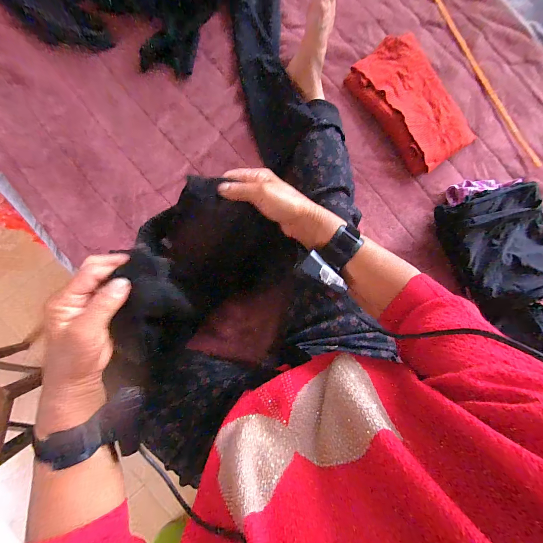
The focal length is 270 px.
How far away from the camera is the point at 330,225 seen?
0.33m

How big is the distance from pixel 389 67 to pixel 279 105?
0.29m

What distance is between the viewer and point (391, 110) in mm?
630

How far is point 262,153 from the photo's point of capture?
606 mm

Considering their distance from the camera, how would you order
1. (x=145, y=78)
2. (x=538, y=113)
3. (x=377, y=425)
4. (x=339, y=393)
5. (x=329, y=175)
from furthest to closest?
(x=538, y=113) → (x=145, y=78) → (x=329, y=175) → (x=339, y=393) → (x=377, y=425)

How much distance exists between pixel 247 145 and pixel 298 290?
0.36 meters

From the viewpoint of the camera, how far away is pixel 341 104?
64.8 cm

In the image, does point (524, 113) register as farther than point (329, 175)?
Yes

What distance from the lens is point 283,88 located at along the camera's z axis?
1.976ft

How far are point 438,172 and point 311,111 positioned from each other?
1.205 feet

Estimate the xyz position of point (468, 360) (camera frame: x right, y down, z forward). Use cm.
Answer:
(17.1, 7.7, 23.0)

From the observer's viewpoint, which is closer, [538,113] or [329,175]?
[329,175]

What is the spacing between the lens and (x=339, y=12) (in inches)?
26.12

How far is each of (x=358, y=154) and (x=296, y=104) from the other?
7.37 inches

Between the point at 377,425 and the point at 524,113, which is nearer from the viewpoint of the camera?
the point at 377,425

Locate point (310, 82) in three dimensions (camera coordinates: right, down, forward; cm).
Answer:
(8.5, -41.3, 58.2)

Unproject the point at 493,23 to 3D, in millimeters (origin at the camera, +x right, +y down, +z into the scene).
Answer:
(568, -636, 681)

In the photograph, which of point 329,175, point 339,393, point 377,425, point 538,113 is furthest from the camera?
point 538,113

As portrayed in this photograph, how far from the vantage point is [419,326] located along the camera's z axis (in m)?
0.30

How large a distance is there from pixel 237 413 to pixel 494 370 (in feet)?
0.95

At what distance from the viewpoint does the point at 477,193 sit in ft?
1.96

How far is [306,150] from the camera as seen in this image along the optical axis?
1.862ft

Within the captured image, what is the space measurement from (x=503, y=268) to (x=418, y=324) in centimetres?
42.4
